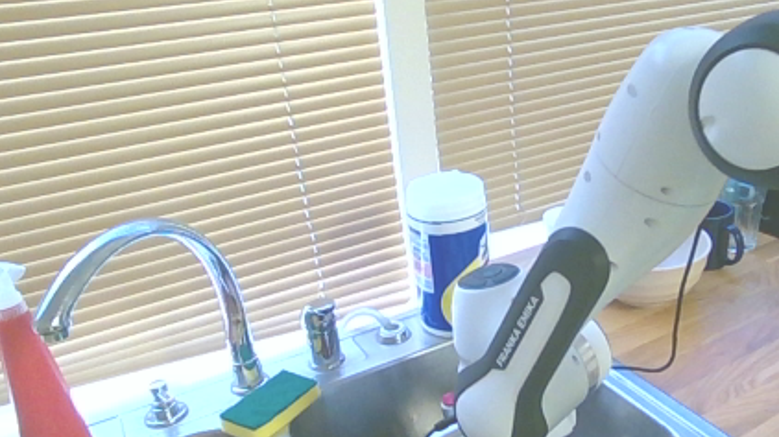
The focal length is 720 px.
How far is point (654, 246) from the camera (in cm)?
56.2
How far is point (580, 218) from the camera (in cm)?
57.0
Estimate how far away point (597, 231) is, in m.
0.56
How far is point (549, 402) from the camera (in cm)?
65.0
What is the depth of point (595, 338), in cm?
71.8
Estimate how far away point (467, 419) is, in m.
0.66
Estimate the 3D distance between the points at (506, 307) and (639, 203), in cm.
23.4
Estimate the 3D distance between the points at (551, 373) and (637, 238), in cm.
13.9
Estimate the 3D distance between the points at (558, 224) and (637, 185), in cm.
7.5
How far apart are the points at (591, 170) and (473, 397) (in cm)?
23.3
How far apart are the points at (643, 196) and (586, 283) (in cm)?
8.0
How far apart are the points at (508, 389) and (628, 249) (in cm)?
16.9
